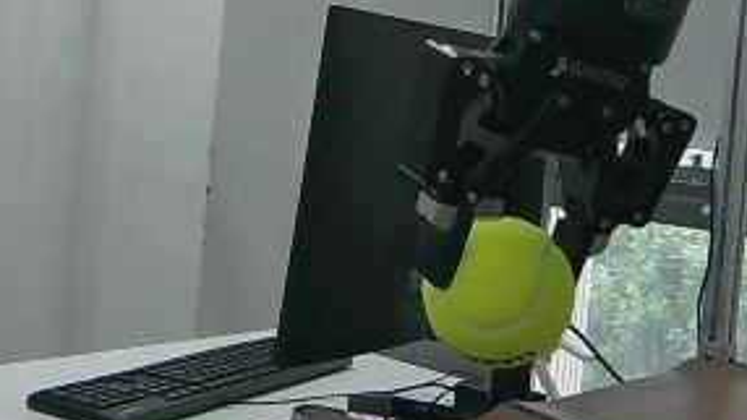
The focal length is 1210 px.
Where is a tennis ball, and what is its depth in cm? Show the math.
Pixel: (502, 314)
Edge pixels: (458, 351), (550, 241)
Span in the image = sqrt((550 - 458)^2 + (351 - 241)^2) = 143 px
Actual span ≈ 6.2 cm
Depth = focal length * actual span / span in the image = 1210 * 6.2 / 143 = 52.5 cm
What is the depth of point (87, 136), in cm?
257.7
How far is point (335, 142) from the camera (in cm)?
104.1
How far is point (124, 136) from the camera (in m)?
2.53
